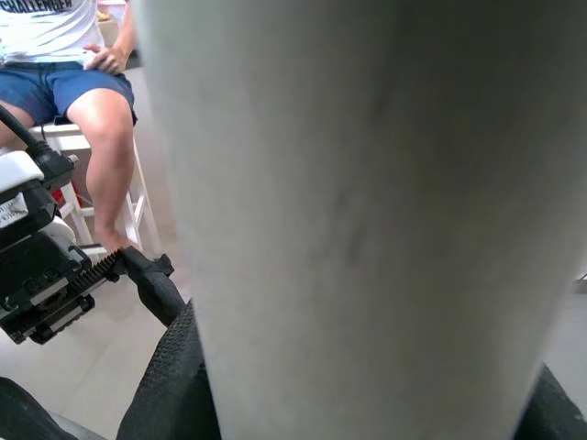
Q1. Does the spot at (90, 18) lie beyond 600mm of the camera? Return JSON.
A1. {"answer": true}

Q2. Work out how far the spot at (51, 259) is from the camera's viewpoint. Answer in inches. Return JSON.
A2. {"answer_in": 7.2}

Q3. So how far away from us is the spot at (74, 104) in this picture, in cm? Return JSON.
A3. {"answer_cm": 89.3}

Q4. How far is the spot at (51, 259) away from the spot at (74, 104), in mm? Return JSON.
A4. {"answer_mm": 878}

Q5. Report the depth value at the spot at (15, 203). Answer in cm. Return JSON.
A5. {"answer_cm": 16.6}

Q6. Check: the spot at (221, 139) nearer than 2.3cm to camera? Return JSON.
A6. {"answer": false}

